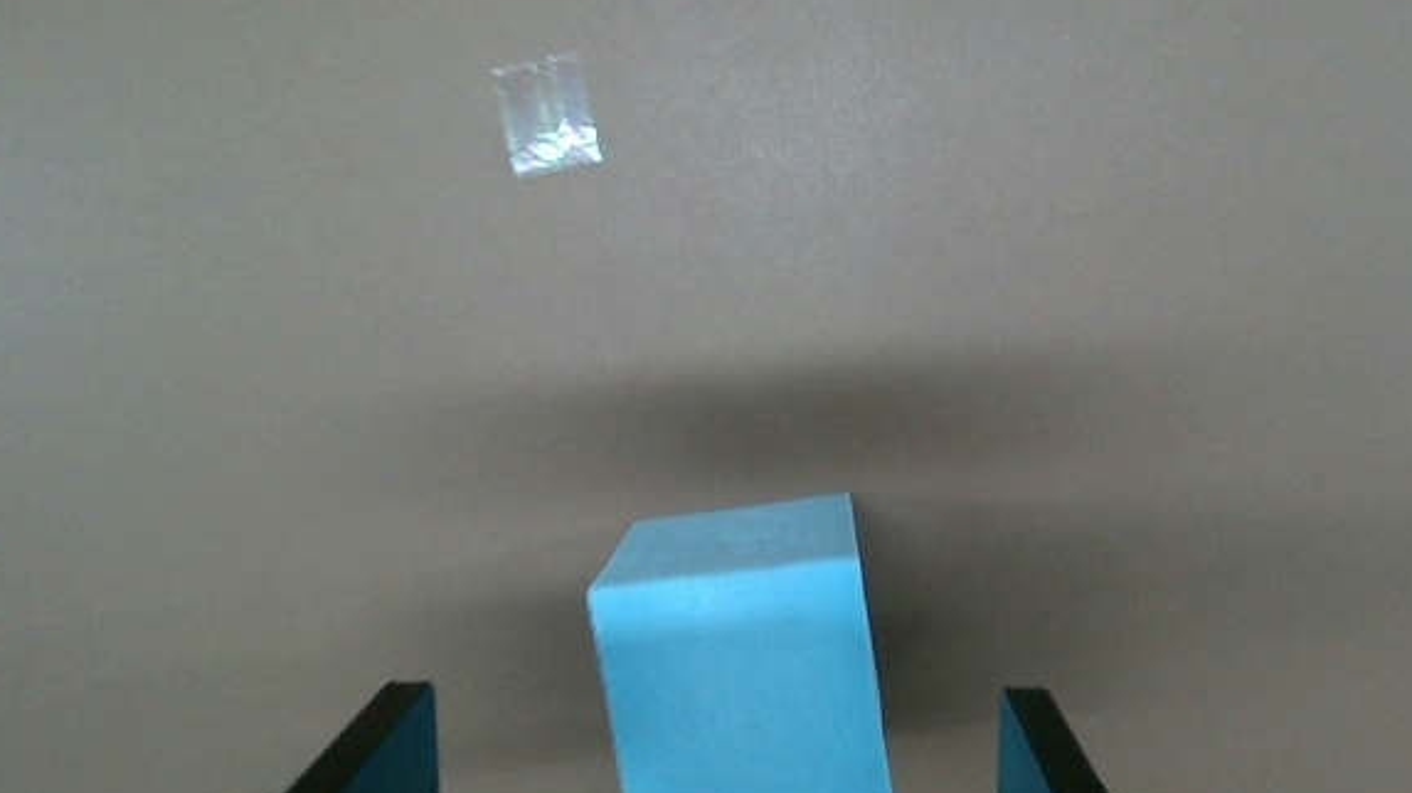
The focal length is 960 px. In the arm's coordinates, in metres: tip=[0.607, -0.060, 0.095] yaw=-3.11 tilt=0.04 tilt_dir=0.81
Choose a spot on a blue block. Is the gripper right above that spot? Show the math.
Blue block: pixel (733, 636)
Spot straight below the gripper: (732, 643)
Gap right in the picture ~ 0.000 m
Gap up in the picture ~ 0.001 m
Picture right, in the arm's axes = (cos(yaw), sin(yaw)) = (cos(-3.11), sin(-3.11)) = (-1.000, -0.032)
Picture up, in the arm's axes = (-sin(yaw), cos(yaw)) = (0.032, -1.000)
Move = gap right * picture right + gap up * picture up = 0.000 * (-1.000, -0.032) + 0.001 * (0.032, -1.000) = (0.000, -0.001) m
Goal = tip + move = (0.607, -0.060) + (0.000, -0.001) = (0.607, -0.061) m
Distance to move = sqrt(0.000**2 + (-0.001)**2) = 0.001 m
Lined up (within 0.02 m)? 0.001 < 0.02, so yes
